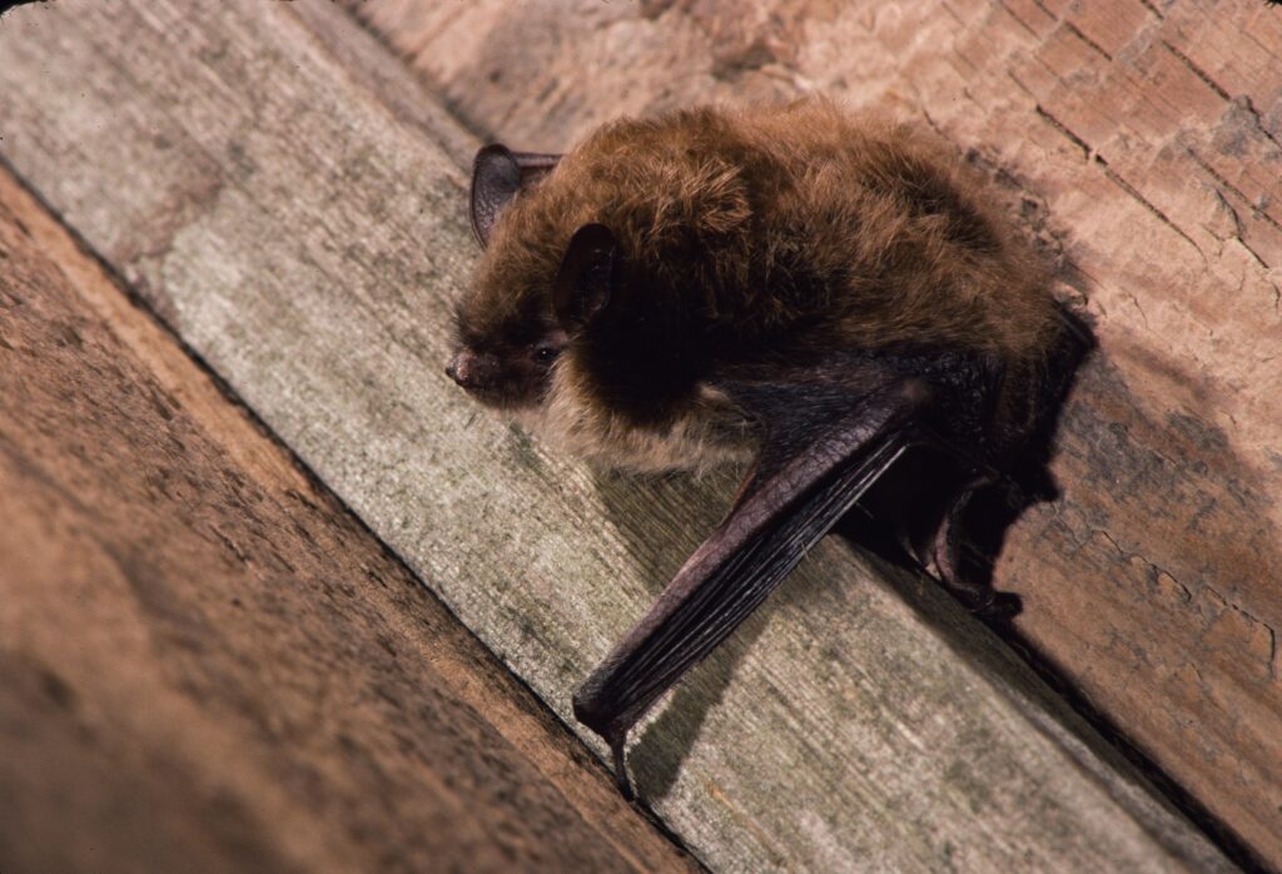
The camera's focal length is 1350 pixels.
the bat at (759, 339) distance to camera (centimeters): 11.0
